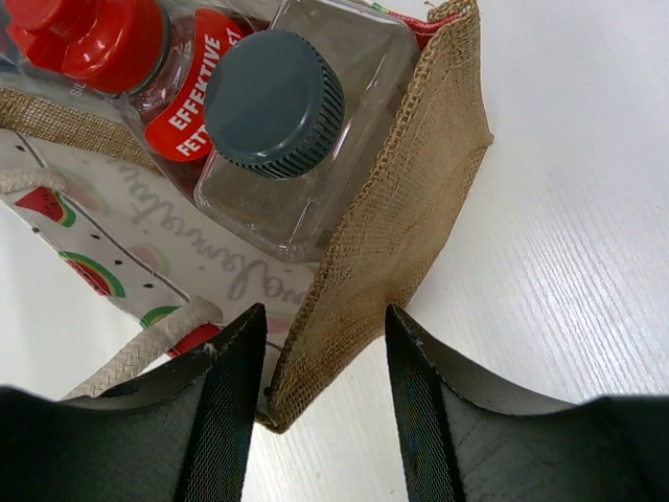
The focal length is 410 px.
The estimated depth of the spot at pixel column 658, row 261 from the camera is 9 inches.
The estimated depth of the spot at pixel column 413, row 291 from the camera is 10 inches.
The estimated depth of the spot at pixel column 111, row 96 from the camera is 4 inches.
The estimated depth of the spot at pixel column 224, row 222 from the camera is 5 inches.
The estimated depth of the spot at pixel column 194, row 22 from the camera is 5 inches.
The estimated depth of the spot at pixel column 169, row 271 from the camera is 8 inches.
